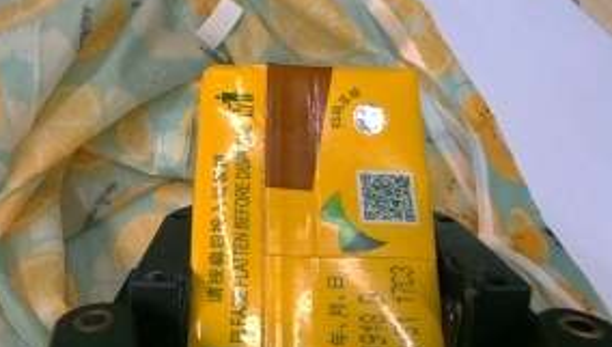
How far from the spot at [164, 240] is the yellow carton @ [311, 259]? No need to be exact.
around 28 millimetres
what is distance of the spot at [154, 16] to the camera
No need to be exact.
around 188 millimetres
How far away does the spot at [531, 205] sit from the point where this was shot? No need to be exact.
around 212 millimetres
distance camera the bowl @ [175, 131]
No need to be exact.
not in the image
